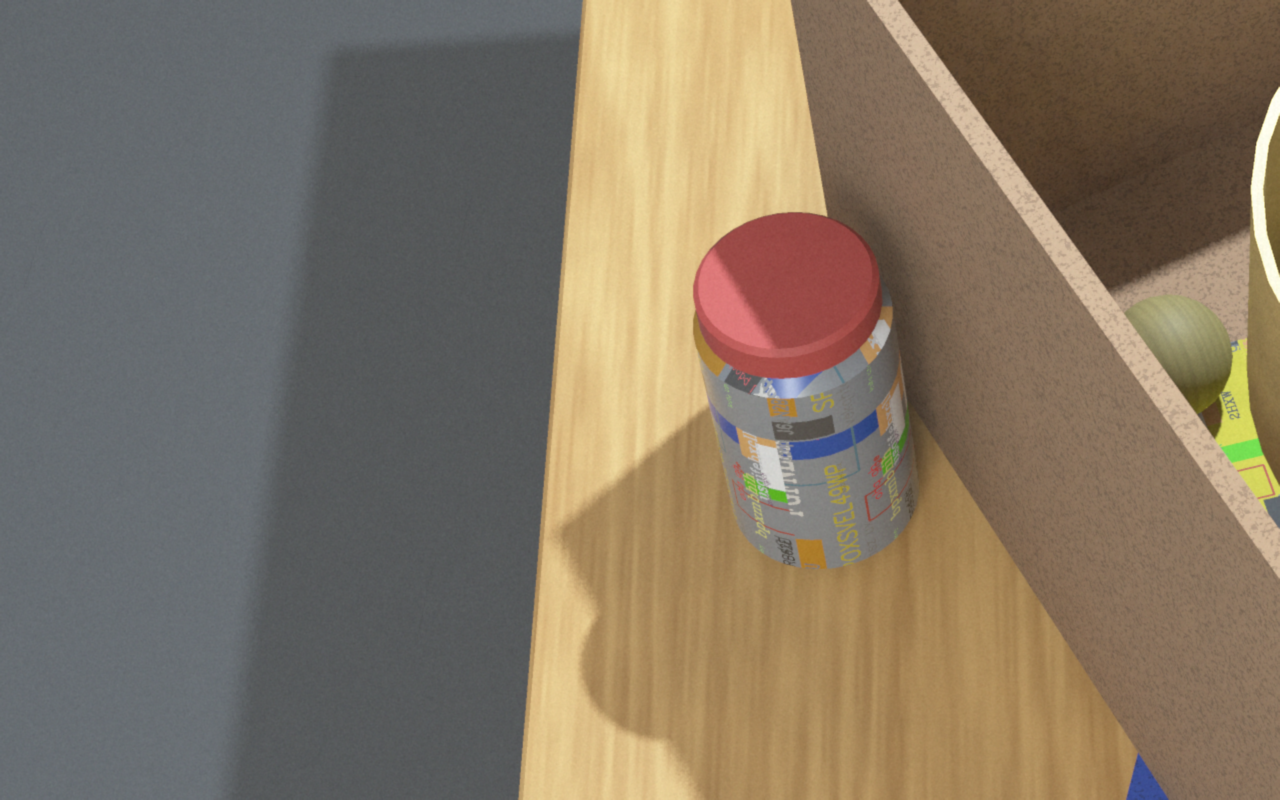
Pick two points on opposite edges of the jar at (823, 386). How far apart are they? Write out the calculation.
Real span ≈ 6.4 cm
Edges: (710, 411), (901, 369)
Span in the image = √((901 - 710)² + (411 - 369)²) = 196 px
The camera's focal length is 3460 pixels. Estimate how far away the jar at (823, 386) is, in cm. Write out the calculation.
Distance = focal length · real span / span in the image = 3460 · 6.4 / 196 = 113.0 cm
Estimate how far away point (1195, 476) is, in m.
0.931
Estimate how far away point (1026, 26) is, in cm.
118.5
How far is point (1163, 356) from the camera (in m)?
1.152
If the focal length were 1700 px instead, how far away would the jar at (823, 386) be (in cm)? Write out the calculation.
Distance = focal length · real span / span in the image = 1700 · 6.4 / 196 = 55.5 cm
